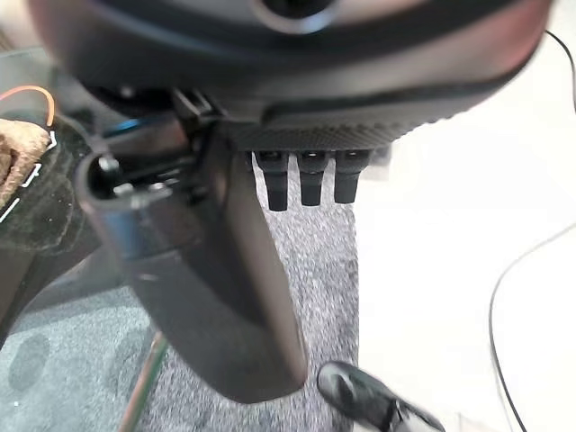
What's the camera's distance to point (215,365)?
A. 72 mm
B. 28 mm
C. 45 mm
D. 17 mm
A

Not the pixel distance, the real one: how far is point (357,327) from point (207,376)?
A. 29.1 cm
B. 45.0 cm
B

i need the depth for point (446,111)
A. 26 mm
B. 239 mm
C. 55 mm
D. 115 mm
C

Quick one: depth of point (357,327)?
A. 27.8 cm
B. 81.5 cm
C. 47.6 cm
C

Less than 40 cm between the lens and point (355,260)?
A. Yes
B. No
B

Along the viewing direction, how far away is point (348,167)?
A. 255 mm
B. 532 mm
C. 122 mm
C

